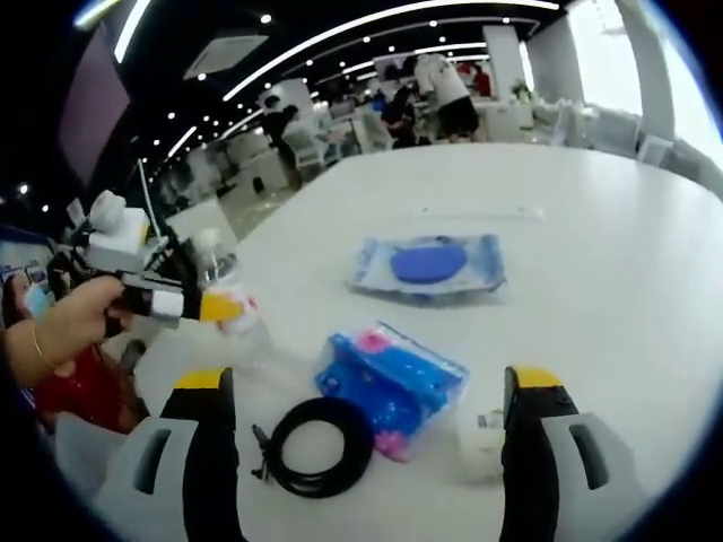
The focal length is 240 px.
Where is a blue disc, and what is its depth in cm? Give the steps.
Location: (433, 264)
Edges: (392, 268), (466, 261)
Size in the image = √((466 − 392)² + (268 − 261)²) = 74 px
Real size ≈ 10.2 cm
Distance = focal length × real size ÷ size in the image = 240 × 10.2 ÷ 74 = 33.1 cm
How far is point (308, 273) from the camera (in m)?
0.401
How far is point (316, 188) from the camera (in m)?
0.804
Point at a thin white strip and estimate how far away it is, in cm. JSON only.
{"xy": [194, 129], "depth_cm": 360.5}
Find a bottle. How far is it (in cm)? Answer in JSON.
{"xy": [244, 335], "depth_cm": 23.0}
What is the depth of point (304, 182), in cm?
318.4
